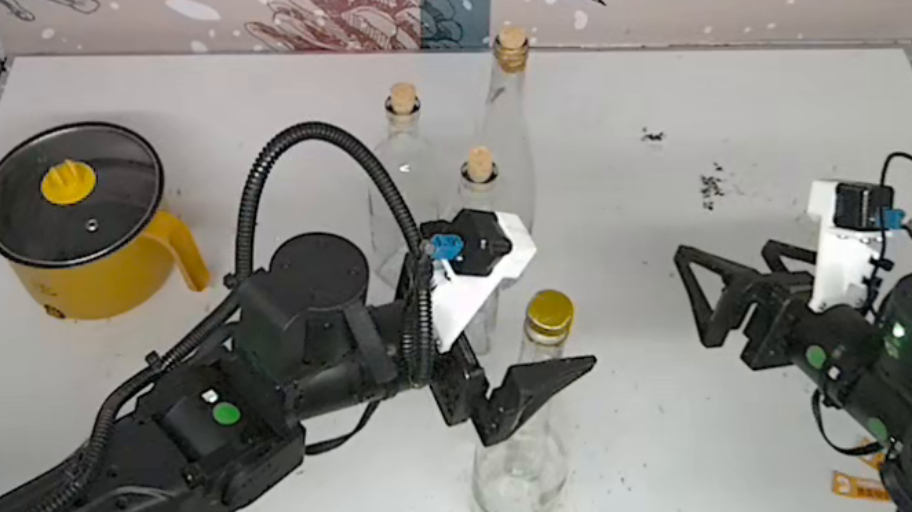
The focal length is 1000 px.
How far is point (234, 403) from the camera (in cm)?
58.1
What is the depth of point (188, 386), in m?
0.579
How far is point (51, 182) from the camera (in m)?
0.935
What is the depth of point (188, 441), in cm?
55.7
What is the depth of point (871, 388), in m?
0.652
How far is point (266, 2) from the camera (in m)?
1.220
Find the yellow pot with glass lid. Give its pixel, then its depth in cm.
(81, 231), 92.1 cm
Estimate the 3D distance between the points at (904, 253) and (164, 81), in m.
0.855
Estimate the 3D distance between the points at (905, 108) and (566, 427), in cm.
66.6
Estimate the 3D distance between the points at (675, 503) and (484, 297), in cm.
40.2
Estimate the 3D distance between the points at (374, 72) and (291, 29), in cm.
11.6
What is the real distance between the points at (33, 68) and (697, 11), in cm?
82.3
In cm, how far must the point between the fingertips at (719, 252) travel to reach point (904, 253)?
15.0
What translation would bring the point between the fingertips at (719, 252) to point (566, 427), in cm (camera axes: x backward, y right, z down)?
-2.6, -11.7, 14.6
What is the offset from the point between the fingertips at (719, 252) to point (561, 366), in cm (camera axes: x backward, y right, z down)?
15.7, -14.9, 5.5
